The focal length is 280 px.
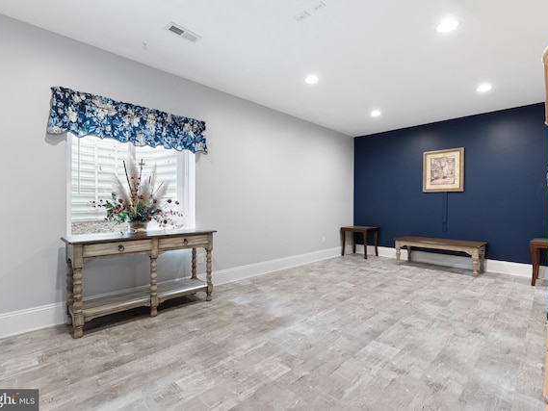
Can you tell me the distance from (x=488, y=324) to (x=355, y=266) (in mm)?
2477

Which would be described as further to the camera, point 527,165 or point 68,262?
point 527,165

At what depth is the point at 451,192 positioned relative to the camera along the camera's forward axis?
5.01m

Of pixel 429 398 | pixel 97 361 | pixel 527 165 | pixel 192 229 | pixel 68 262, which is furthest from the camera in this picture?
pixel 527 165

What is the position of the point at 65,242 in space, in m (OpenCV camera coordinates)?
(-1.89, 0.33, 2.57)

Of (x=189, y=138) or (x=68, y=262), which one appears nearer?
(x=68, y=262)

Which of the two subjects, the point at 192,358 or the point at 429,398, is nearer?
the point at 429,398

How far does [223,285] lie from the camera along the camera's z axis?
3.85 meters

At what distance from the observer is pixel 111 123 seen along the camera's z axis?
2916 mm

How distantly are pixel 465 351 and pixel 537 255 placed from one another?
286 cm

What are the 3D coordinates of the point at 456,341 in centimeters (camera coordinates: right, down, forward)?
(149, 111, 225)

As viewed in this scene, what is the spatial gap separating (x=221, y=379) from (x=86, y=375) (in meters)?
0.88

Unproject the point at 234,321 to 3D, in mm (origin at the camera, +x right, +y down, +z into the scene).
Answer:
(-375, 1105, 2683)

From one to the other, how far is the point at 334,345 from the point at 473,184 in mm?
4180

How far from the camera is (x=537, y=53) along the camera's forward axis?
9.12 ft

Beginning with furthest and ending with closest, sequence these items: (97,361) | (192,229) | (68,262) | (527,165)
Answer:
(527,165), (192,229), (68,262), (97,361)

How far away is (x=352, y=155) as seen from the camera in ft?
21.0

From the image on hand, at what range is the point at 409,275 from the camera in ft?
14.1

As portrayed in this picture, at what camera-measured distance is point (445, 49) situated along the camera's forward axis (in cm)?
277

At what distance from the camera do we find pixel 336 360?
2.00m

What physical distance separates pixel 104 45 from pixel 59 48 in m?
0.38

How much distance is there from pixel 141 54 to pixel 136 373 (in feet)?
9.77

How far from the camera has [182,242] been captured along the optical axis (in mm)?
3051
